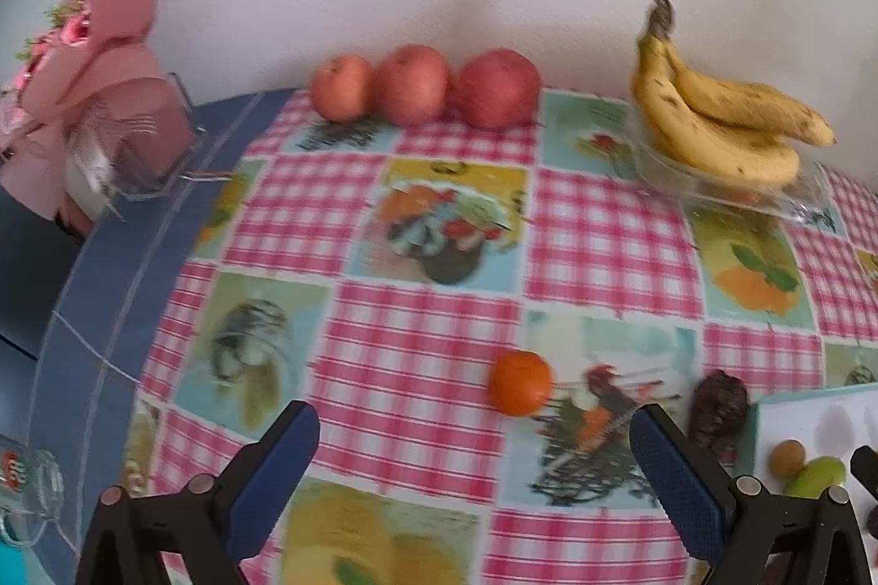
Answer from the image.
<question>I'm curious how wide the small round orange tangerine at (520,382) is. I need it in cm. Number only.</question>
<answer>3.4</answer>
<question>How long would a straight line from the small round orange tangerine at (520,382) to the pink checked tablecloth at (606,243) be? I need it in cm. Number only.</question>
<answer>12.2</answer>
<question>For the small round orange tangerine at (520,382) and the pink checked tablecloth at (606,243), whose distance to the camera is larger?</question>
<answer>pink checked tablecloth</answer>
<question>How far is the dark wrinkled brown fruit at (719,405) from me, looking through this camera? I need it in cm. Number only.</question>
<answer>16.7</answer>
